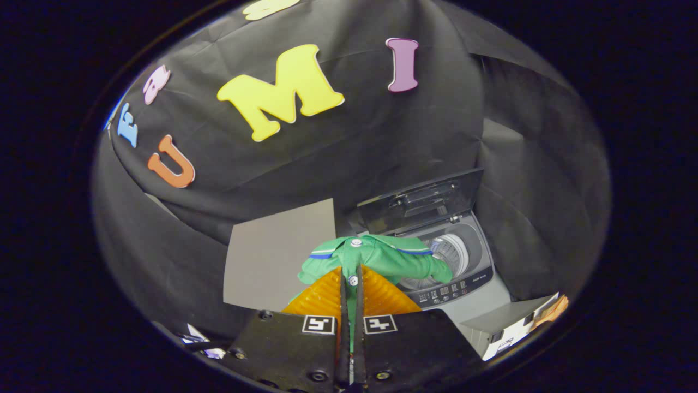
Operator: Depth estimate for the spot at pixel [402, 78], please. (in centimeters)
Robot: Estimated at 45.1 cm.
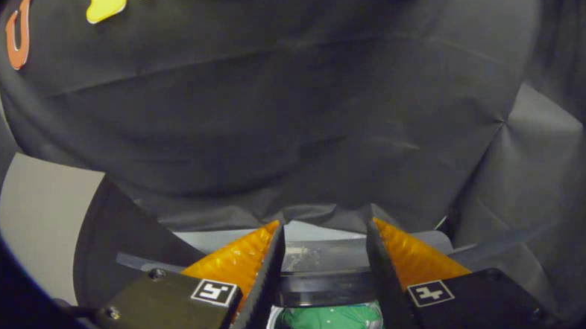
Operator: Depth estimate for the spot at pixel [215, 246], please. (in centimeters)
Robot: Estimated at 111.8 cm.
